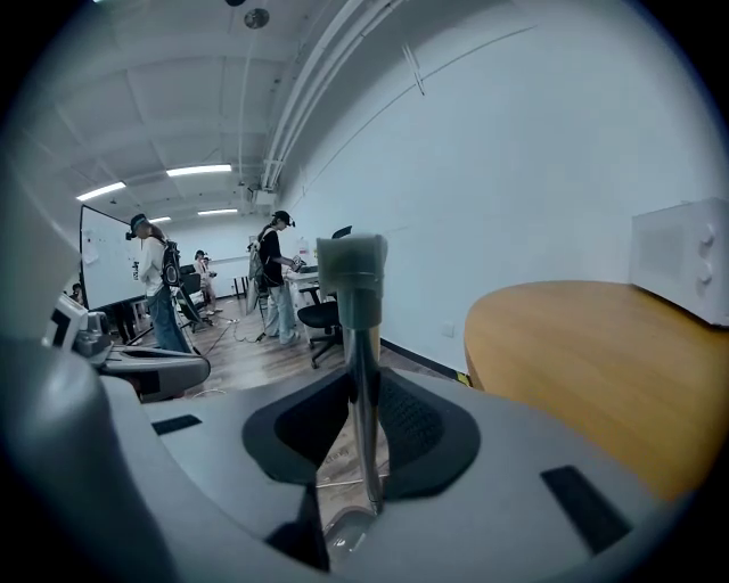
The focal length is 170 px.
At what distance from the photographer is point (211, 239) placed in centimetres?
416.1

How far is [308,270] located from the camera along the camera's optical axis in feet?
6.72

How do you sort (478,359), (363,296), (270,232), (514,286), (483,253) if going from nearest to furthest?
(363,296), (478,359), (514,286), (483,253), (270,232)

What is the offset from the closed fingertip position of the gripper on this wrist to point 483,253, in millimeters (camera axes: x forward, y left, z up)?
(681, -599, 235)

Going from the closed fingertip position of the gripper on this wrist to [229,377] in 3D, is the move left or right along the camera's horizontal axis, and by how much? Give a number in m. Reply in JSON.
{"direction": "left", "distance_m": 1.232}

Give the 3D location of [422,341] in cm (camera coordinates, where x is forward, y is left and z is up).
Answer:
(124.6, -40.3, -39.8)

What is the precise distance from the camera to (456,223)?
0.87 metres

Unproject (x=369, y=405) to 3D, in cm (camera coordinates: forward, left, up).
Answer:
(9.7, -0.1, -7.4)

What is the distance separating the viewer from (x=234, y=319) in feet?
9.29

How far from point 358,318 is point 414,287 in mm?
1181

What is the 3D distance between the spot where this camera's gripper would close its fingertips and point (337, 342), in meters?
1.59

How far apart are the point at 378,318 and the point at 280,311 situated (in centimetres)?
206.8

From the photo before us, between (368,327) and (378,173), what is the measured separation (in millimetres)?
1500

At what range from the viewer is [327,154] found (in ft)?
5.92

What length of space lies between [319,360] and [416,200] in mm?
1512

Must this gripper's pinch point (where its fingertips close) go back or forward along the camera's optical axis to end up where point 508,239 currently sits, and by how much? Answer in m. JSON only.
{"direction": "forward", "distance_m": 0.566}

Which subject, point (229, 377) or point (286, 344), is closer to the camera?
point (229, 377)

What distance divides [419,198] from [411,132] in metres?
0.49

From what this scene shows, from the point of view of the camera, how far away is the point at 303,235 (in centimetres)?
291.6

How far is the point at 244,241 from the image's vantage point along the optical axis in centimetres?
471.0

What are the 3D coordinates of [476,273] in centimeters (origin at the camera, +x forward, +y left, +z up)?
(83.8, -57.9, 7.9)

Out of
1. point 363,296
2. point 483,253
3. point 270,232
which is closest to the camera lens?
point 363,296

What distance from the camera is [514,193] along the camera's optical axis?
592 mm

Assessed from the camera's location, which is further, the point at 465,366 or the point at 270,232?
the point at 270,232

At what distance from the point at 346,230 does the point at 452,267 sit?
1.00m

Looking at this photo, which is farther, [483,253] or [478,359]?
[483,253]

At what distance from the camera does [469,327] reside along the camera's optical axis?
0.28m
